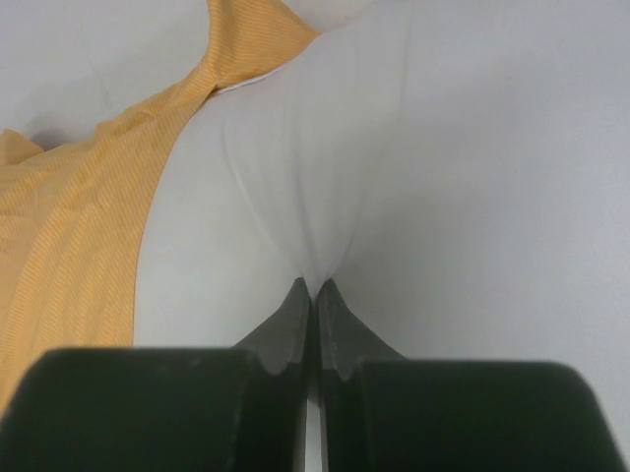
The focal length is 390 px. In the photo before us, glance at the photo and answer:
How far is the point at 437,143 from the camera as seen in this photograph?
257 mm

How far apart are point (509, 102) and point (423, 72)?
6.1cm

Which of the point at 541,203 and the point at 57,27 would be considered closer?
the point at 541,203

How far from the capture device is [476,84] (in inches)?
10.28

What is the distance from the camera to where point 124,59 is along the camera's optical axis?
430 mm

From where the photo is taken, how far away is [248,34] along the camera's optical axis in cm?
27.2

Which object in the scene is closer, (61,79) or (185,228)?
(185,228)

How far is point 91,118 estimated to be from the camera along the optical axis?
0.46 meters

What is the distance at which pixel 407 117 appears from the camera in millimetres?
262

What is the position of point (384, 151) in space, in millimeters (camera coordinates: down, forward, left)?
(-60, 259, -46)

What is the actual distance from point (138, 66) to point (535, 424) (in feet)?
1.63

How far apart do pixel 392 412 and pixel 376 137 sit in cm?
24.6

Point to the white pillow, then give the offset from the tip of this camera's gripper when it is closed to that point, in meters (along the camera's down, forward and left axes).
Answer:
[472, 177], offset (-0.059, 0.101, -0.104)

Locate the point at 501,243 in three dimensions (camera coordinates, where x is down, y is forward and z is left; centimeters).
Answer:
(0.1, 24.2, -11.7)

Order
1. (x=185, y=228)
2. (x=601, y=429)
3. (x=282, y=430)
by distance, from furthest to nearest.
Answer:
(x=185, y=228) > (x=282, y=430) > (x=601, y=429)

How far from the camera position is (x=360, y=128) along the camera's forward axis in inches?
10.16

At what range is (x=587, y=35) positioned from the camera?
258mm

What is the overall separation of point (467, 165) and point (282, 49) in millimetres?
155
